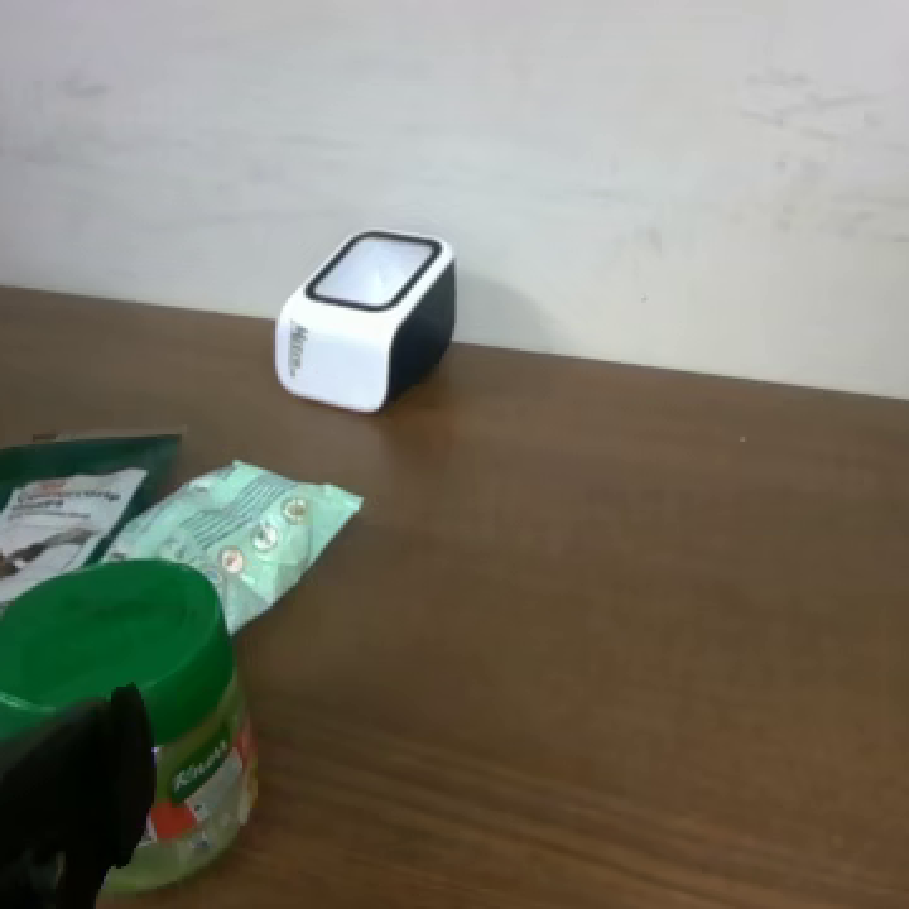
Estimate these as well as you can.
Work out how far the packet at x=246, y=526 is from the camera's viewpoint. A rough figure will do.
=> It's about 35 cm away.
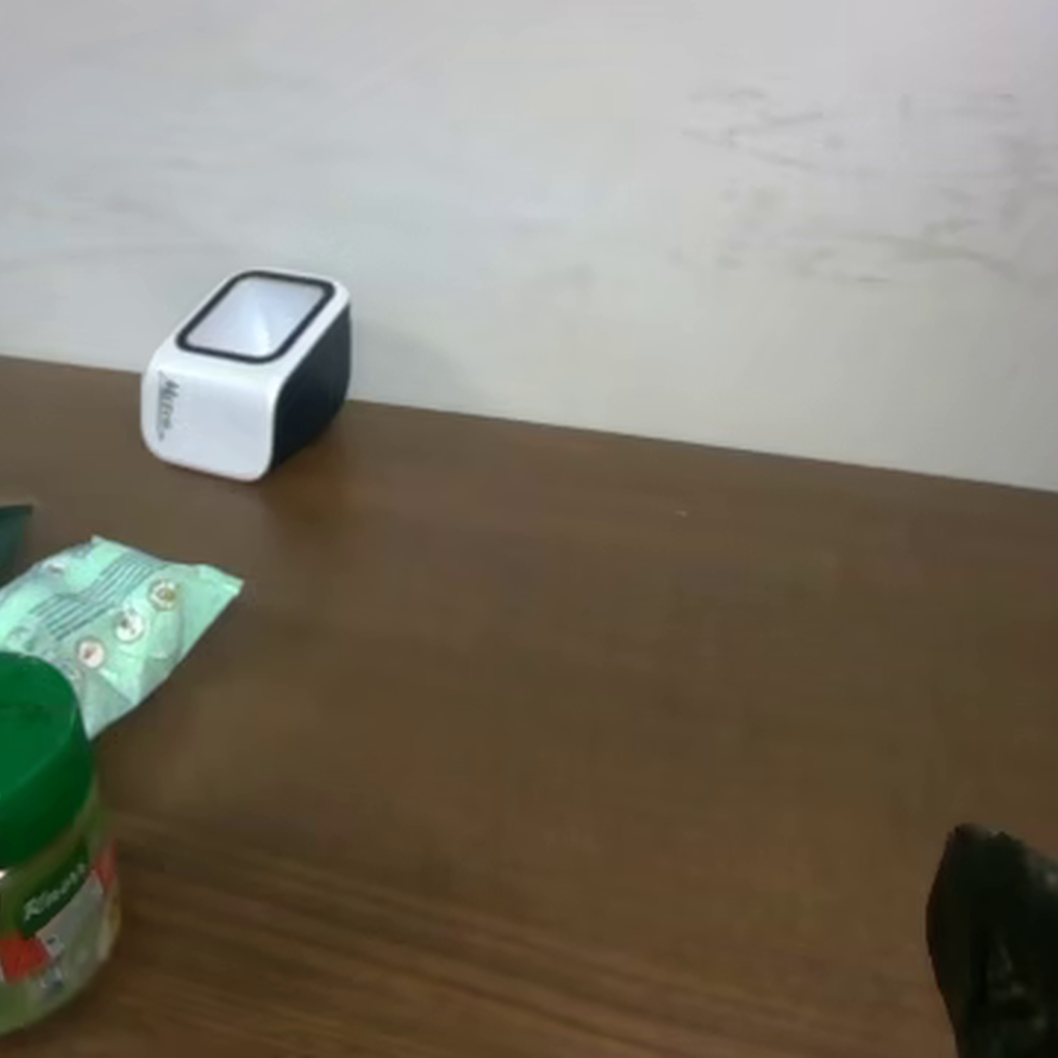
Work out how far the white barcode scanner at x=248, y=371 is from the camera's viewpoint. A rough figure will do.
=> It's about 53 cm away.
